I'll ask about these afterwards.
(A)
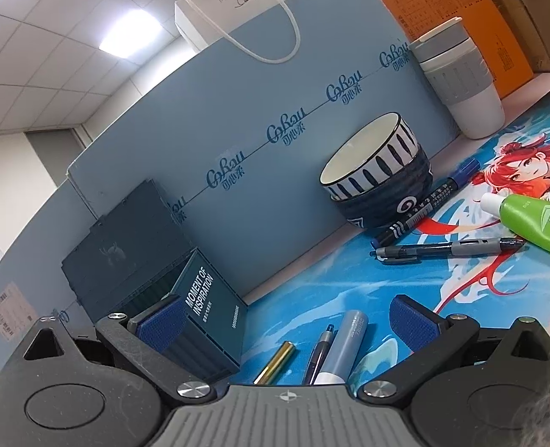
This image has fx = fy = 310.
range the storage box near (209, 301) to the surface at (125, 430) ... 10.1 in
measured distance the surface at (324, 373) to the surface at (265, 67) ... 12.5 in
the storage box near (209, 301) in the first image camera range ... 11.5 in
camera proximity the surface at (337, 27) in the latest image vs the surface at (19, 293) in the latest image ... The surface at (337, 27) in the latest image
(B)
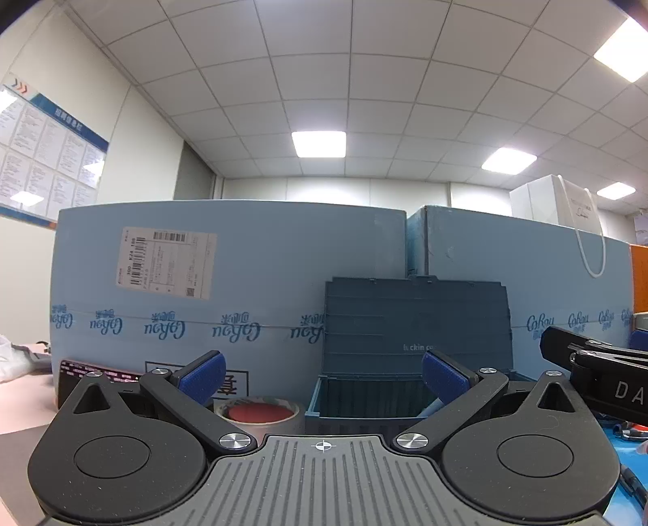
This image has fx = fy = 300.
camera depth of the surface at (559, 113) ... 73.2 in
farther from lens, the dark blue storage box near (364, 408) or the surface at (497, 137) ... The surface at (497, 137)
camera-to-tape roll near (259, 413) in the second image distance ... 10.6 in
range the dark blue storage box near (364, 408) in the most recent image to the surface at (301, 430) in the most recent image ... 2.5 in
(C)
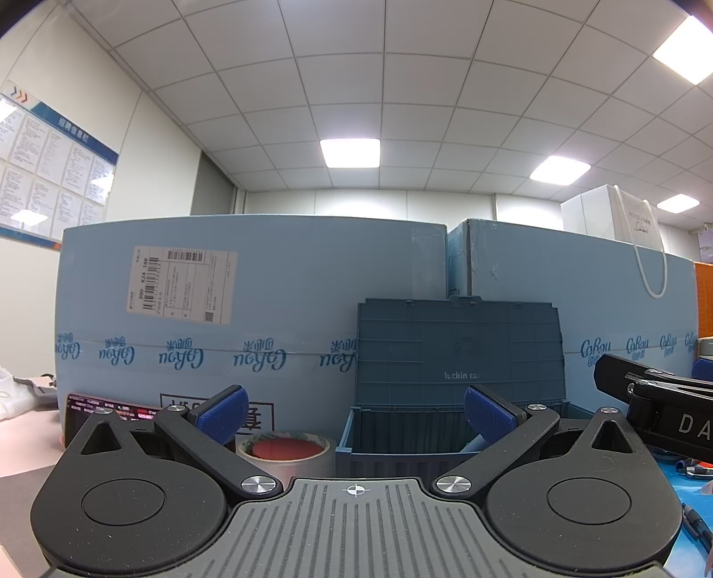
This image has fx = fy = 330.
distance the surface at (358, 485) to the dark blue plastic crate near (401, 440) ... 8.8 in
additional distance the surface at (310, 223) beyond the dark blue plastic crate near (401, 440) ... 2.0 in
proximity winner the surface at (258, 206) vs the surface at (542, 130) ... The surface at (542, 130)
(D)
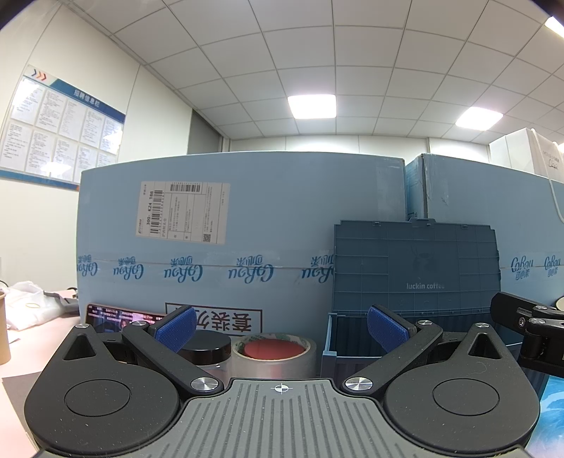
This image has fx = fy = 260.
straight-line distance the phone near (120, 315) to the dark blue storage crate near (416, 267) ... 14.6 in
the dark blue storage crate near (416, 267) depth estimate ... 9.9 in
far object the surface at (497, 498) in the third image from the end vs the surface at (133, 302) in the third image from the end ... The surface at (133, 302) in the third image from the end
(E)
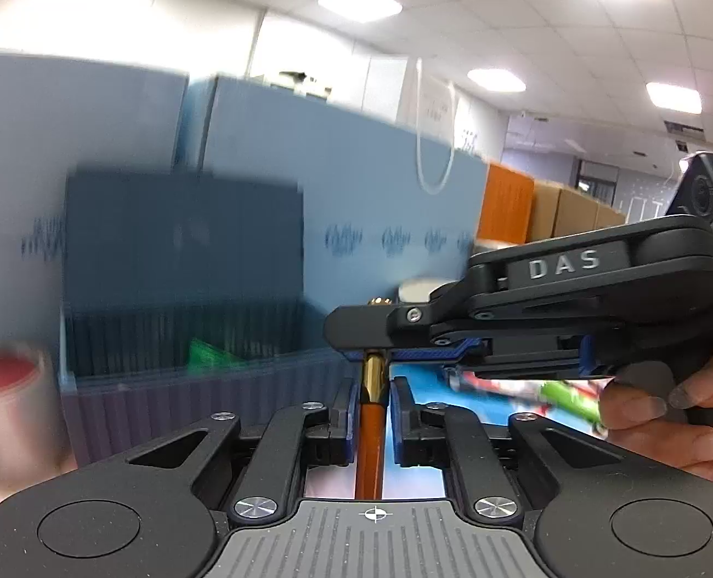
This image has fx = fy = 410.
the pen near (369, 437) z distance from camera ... 4.6 in
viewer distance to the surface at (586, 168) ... 221.3 in
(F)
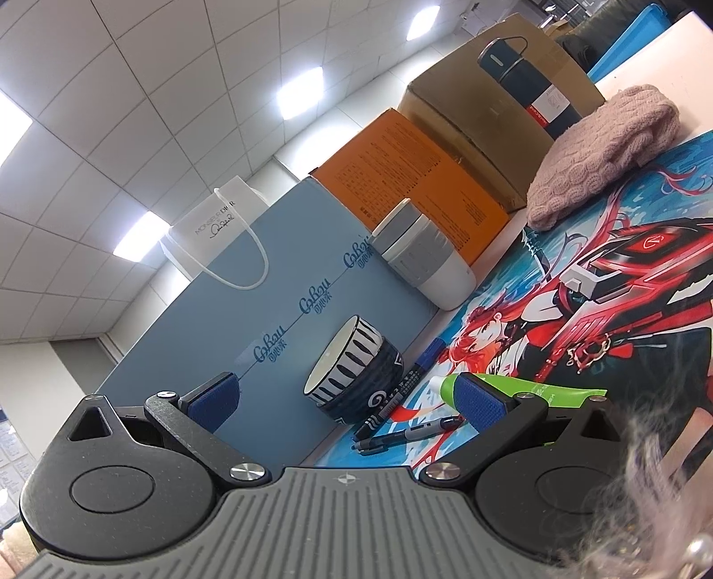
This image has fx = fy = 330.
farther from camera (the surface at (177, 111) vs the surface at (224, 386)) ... The surface at (177, 111)
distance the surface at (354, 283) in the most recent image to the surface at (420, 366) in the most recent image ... 6.3 in
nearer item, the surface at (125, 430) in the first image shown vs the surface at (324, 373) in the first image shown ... The surface at (125, 430) in the first image shown
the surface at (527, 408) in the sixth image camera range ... 3.1 in
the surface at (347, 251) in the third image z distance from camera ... 12.8 in
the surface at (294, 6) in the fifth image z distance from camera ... 131.1 in
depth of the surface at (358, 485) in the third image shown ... 2.5 in
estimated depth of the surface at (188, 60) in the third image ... 62.8 in
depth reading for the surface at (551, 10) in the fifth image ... 92.6 in
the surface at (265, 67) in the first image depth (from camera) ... 13.2 in
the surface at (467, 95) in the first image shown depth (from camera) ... 11.7 in
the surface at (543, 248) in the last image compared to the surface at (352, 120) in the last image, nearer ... The surface at (543, 248) in the last image
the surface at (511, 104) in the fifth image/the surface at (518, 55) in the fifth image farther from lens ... The surface at (511, 104) in the fifth image
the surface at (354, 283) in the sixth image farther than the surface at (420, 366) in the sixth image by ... 4.6 in
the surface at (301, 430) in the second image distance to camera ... 9.8 in
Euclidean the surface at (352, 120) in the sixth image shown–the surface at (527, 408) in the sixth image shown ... 186.1 in
